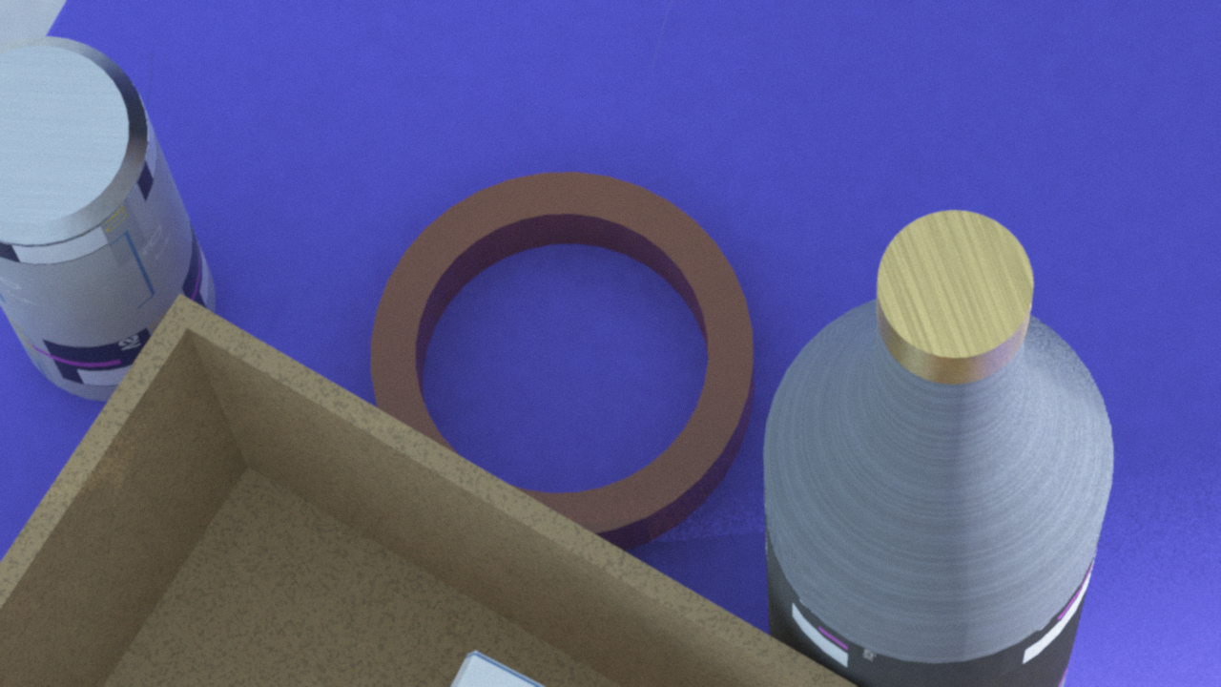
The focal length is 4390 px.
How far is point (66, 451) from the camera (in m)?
1.157
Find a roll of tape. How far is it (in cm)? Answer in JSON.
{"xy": [614, 228], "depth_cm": 114.9}
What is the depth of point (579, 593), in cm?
105.5
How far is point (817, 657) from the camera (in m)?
1.015
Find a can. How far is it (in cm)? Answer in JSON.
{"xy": [87, 217], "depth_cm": 103.6}
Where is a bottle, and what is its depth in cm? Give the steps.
Location: (937, 475)
Edges: (764, 448), (1112, 448)
Size in the image = 1112 − 764 = 348 px
Real size ≈ 7.5 cm
Distance from the camera = focal length × real size ÷ size in the image = 4390 × 7.5 ÷ 348 = 94.6 cm
